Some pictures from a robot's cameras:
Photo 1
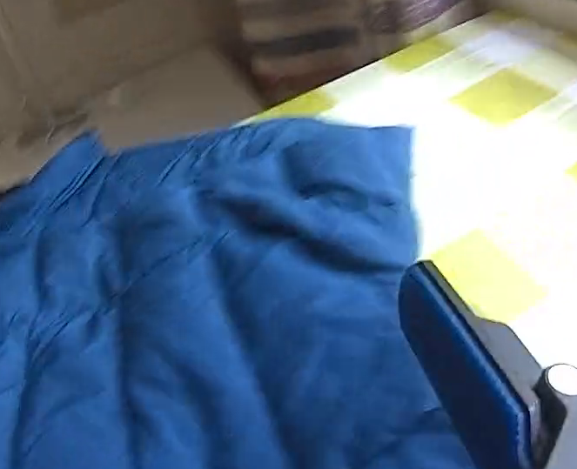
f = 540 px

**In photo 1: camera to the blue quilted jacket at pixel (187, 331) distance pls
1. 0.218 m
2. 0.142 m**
1

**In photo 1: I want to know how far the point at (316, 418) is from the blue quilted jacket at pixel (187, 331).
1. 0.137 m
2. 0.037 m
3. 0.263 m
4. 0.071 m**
4

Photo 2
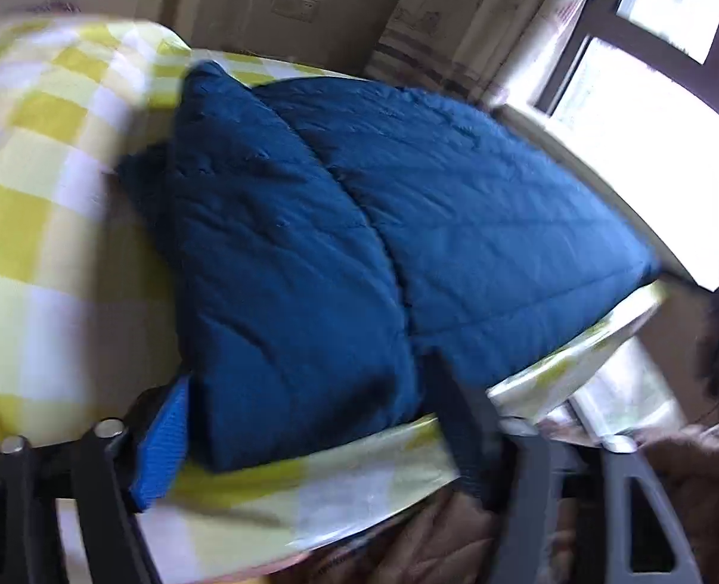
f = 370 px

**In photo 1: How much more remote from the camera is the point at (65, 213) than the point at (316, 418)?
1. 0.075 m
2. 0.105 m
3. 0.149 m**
3

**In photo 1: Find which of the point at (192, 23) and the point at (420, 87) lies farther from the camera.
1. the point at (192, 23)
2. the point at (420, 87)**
1

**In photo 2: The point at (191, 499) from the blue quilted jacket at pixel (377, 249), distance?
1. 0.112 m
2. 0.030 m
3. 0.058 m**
1

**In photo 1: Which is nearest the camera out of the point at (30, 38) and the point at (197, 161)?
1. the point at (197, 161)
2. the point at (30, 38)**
1

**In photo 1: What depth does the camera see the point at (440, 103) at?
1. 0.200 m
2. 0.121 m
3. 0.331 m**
3

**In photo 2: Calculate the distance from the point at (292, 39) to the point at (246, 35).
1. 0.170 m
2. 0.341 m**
1

